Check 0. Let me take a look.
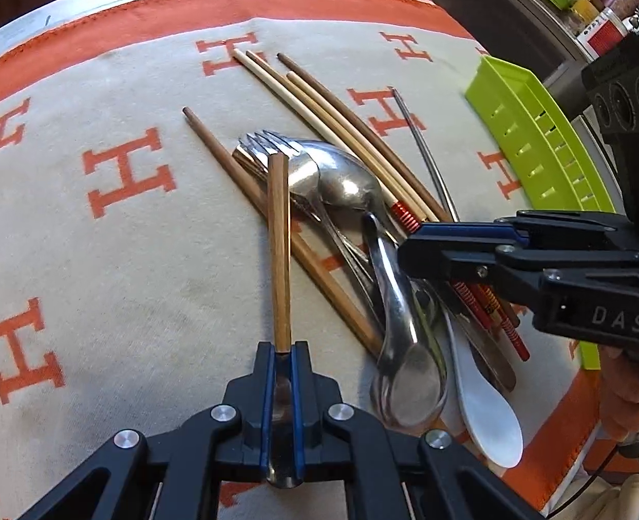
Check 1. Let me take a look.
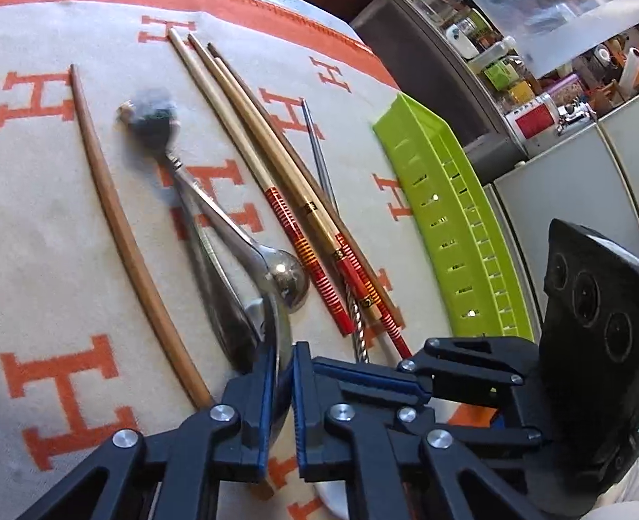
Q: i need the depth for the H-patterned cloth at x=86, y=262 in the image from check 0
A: 11 cm
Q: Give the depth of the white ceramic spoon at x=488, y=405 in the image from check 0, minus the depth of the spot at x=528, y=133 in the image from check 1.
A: -51 cm
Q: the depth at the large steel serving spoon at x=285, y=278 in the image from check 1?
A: 14 cm
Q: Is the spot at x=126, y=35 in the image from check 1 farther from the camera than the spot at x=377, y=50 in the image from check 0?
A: No
